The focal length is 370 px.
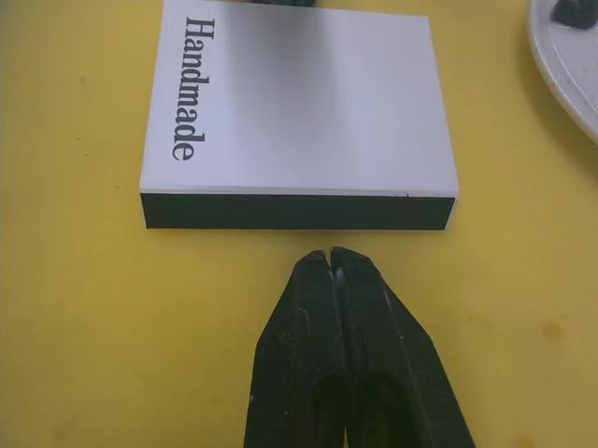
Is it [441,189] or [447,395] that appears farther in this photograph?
[441,189]

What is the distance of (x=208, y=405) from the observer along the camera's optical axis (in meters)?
0.084

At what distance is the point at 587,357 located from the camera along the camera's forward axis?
0.097m

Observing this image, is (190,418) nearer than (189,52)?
Yes

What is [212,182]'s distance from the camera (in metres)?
0.092

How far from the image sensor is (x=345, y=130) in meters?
0.102

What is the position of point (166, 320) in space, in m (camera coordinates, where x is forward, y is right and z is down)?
(0.091, -0.033, 0.024)

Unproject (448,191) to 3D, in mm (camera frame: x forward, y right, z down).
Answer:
(97, 40, -9)

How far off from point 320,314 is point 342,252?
0.026 metres

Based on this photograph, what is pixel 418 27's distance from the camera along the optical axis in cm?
12.0

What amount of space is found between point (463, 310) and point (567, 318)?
0.099ft

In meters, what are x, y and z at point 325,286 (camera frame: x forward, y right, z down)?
(0.077, 0.006, 0.013)

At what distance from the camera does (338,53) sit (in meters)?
0.112

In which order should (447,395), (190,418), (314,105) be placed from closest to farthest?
(447,395)
(190,418)
(314,105)

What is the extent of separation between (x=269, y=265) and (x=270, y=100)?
0.046 metres

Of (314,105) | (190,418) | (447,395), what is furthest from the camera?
(314,105)

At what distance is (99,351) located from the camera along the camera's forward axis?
3.43 inches

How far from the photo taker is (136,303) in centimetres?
9.2

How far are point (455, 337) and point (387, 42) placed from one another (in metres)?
0.092

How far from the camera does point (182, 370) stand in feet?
0.285

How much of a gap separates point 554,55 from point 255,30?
3.93 inches

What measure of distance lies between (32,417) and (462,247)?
116mm
